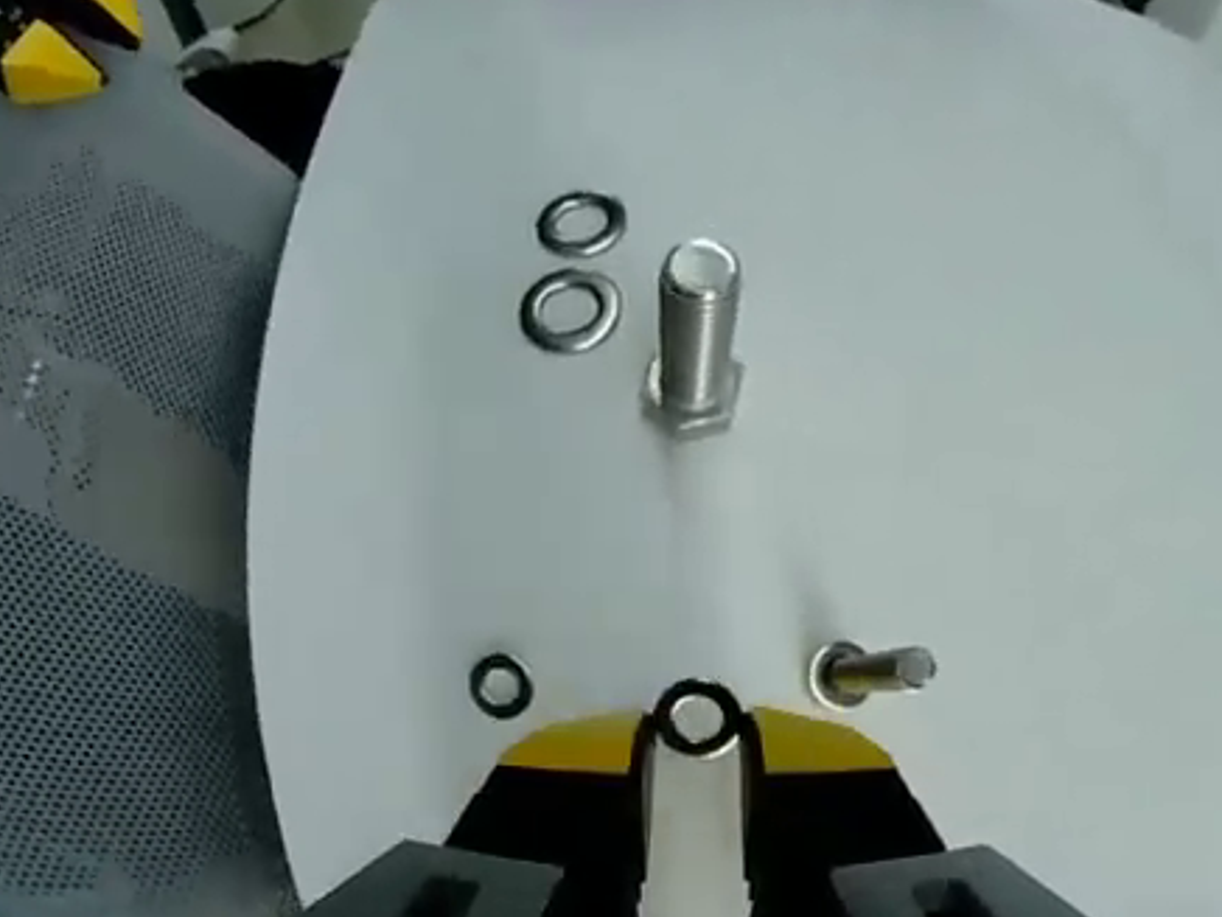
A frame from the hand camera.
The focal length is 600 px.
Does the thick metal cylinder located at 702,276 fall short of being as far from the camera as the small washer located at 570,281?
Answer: Yes
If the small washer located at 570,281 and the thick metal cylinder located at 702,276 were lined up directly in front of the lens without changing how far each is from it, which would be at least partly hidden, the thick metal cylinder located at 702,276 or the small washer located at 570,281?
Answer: The small washer
